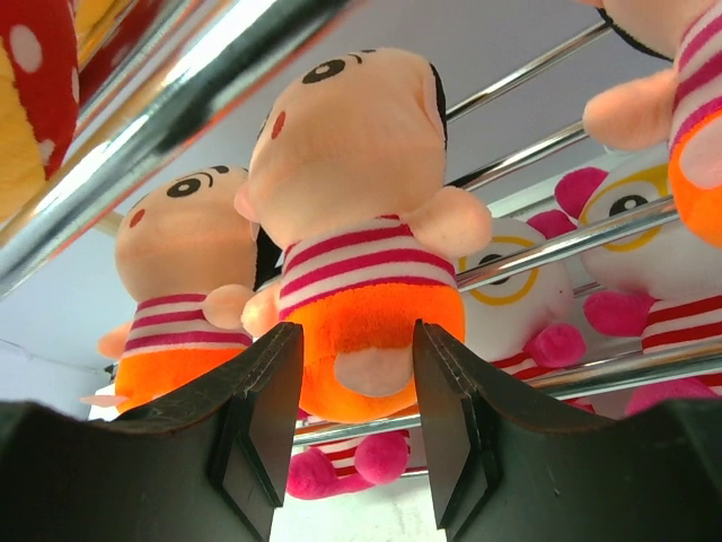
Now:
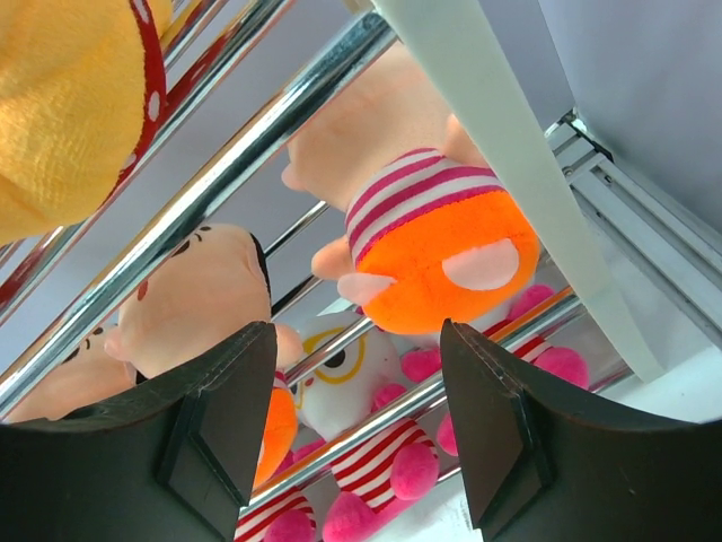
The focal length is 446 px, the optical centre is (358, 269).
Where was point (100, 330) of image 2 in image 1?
[226, 169]
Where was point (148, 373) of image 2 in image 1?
[288, 227]
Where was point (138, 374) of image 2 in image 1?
[261, 232]
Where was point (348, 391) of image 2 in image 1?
[504, 317]
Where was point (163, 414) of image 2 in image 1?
on the gripper
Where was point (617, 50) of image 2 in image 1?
out of view
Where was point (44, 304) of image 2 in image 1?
hidden
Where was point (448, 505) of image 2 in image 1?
hidden
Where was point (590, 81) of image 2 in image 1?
out of view
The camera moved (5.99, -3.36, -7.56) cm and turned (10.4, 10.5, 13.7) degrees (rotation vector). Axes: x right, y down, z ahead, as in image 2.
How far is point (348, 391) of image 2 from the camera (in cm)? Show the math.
Same point in image 1: (504, 317)
Lens distortion: small
Corrected for the turn = (504, 317) rotated by (-10.4, -10.5, -13.7) degrees = (438, 370)
Parallax in x = 438 − 348 = 90 px
Pixels from centre = 438 − 358 = 80 px
Depth = (focal length × move right − pixels from centre × move ahead) ÷ parallax = (446 × 5.99 − 80 × (-7.56)) ÷ 90 = (2671.54 − (-604.8)) ÷ 90 = 3276.34 ÷ 90 = 36.4 cm
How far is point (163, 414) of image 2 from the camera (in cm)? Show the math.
Same point in image 1: it moves with the camera, so can't triangulate
Depth by eye ≈ 7.1 cm
